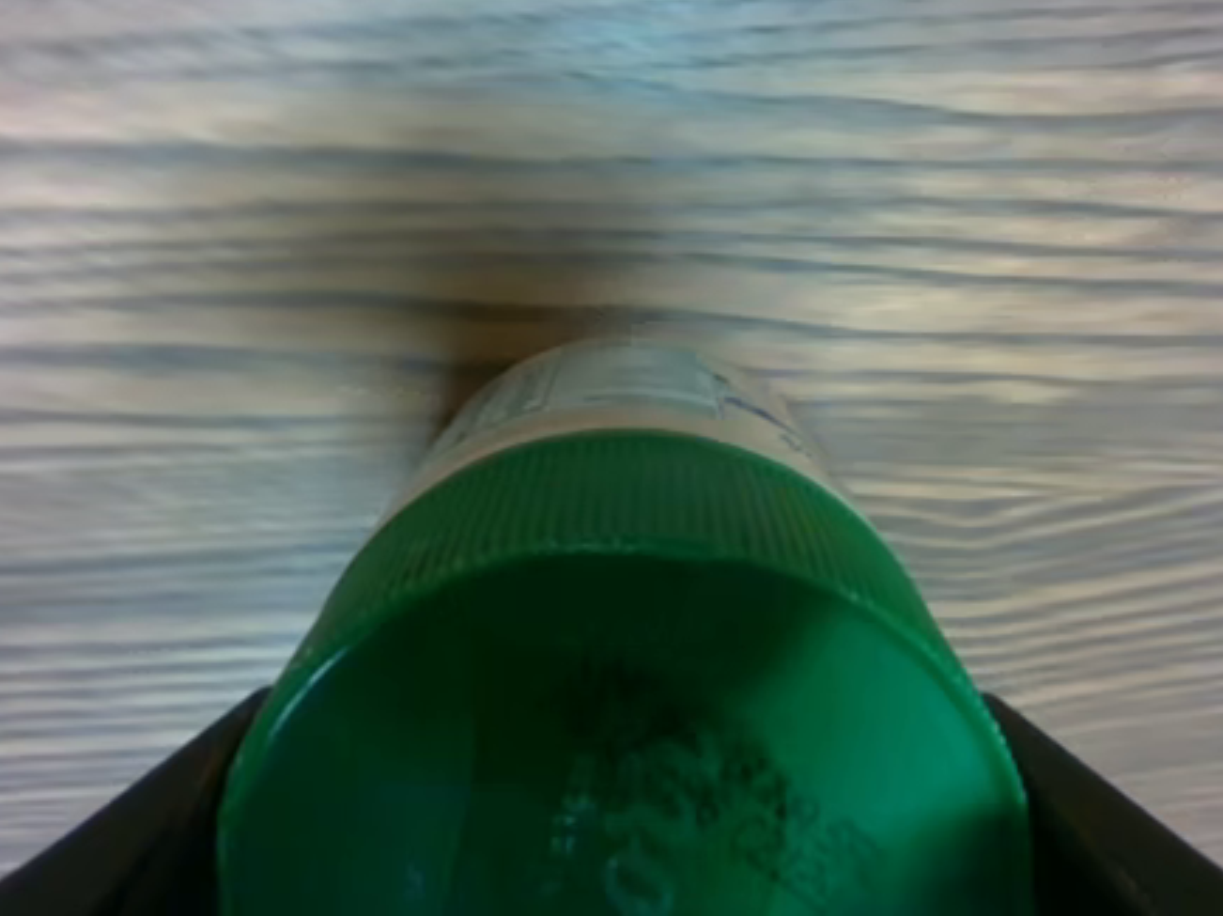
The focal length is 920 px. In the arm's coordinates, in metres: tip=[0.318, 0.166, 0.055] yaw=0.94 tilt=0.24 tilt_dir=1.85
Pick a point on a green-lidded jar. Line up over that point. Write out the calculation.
Green-lidded jar: pixel (624, 714)
Spot straight below the gripper: (589, 523)
Gap right in the picture ≈ -0.004 m
Gap up in the picture ≈ 0.018 m (measured in the arm's xy plane; from this camera angle, the point appears below the landing spot)
Picture right, in the arm's axes = (cos(yaw), sin(yaw)) = (cos(0.94), sin(0.94)) = (0.590, 0.808)
Picture up, in the arm's axes = (-sin(yaw), cos(yaw)) = (-0.808, 0.590)
Move = gap right × picture right + gap up × picture up = -0.004 × (0.590, 0.808) + 0.018 × (-0.808, 0.590) = (-0.017, 0.007) m
Goal = tip + move = (0.318, 0.166) + (-0.017, 0.007) = (0.301, 0.173) m
Length of the move = √((-0.017)² + 0.007²) = 0.018 m
Already lined up (within 0.02 m)? 0.018 < 0.02, so yes
